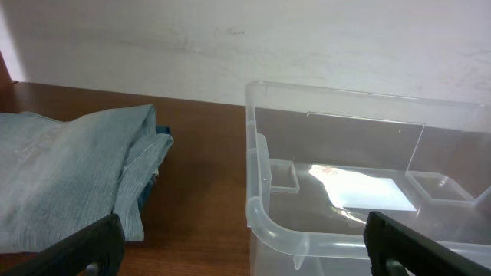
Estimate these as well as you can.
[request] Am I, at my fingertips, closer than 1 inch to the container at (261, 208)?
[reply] no
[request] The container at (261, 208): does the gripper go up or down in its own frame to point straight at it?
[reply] down
